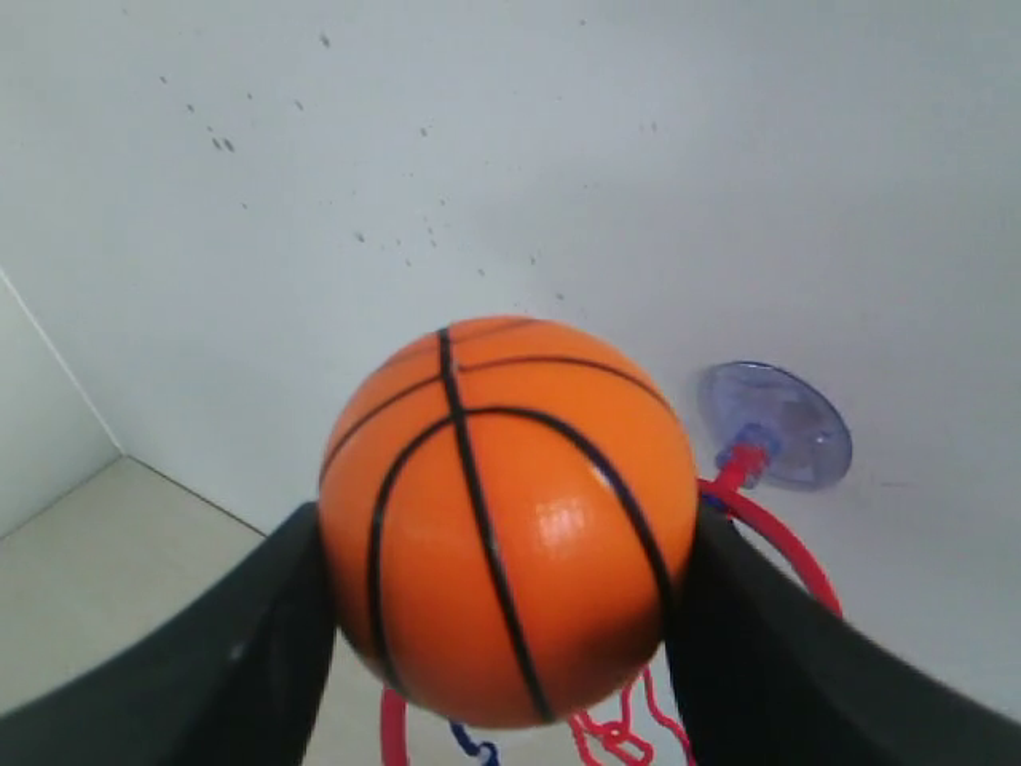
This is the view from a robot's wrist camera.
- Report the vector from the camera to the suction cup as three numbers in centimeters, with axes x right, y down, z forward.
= (6.4, 1.5, 20.0)
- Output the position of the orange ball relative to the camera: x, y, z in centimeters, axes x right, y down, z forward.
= (0.0, 1.7, 9.2)
